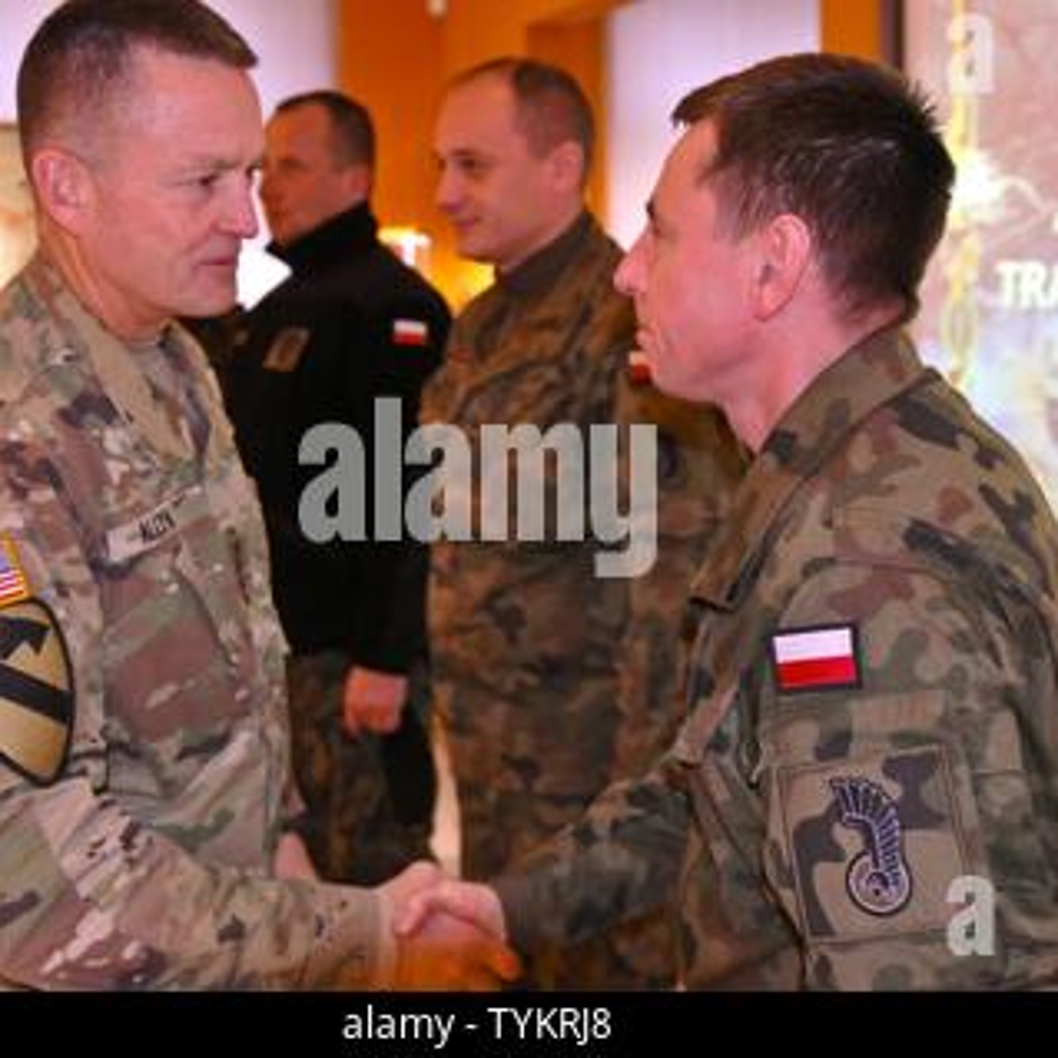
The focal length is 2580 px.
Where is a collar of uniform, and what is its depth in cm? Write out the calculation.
Position in the image: (807, 449)
Opposite edges: (694, 595), (900, 330)
Span in the image = √((900 − 694)² + (595 − 330)²) = 336 px
Physical span ≈ 23.0 cm
Depth = focal length × physical span / span in the image = 2580 × 23.0 / 336 = 176.6 cm
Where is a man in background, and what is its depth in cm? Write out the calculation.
Position in the image: (545, 605)
Opposite edges: (525, 61), (585, 983)
Span in the image = √((585 − 525)² + (983 − 61)²) = 924 px
Physical span ≈ 108.4 cm
Depth = focal length × physical span / span in the image = 2580 × 108.4 / 924 = 302.7 cm
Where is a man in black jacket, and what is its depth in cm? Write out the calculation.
Position in the image: (346, 538)
Opposite edges: (313, 94), (366, 883)
Span in the image = √((366 − 313)² + (883 − 94)²) = 791 px
Physical span ≈ 108.4 cm
Depth = focal length × physical span / span in the image = 2580 × 108.4 / 791 = 353.6 cm
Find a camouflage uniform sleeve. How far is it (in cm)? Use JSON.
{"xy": [74, 820], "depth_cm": 179.3}
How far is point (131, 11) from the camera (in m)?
1.955
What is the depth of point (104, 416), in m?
1.915
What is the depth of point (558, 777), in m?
3.013
